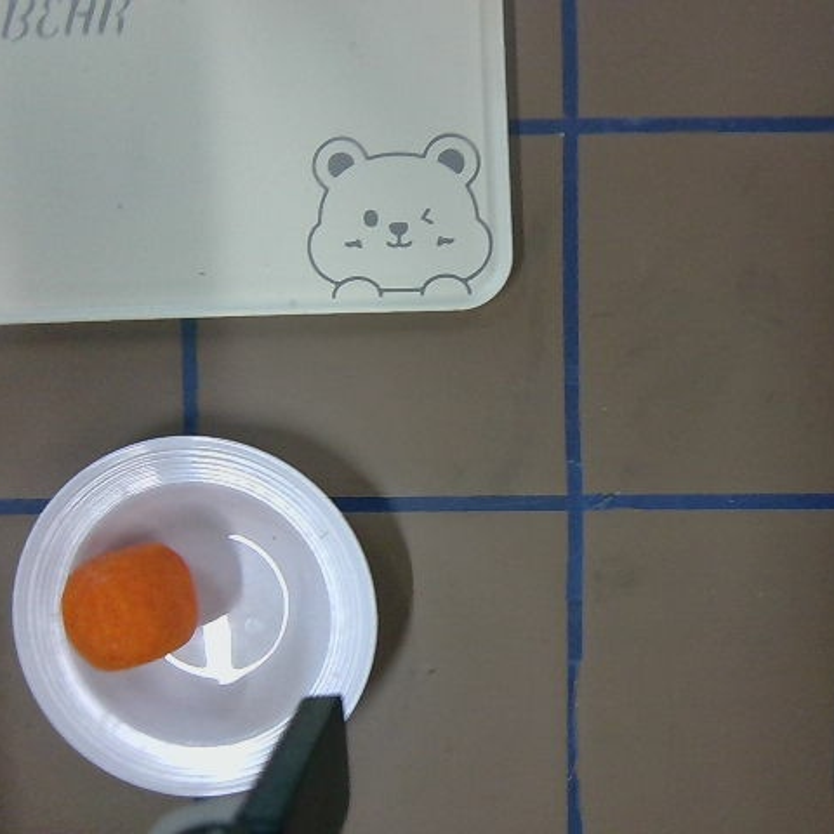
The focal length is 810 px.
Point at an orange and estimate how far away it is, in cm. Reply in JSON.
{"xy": [131, 603], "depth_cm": 45.7}
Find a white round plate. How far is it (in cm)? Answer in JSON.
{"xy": [188, 721], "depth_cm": 50.9}
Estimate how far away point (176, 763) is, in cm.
50.0
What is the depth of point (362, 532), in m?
0.521
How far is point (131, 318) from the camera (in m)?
0.512
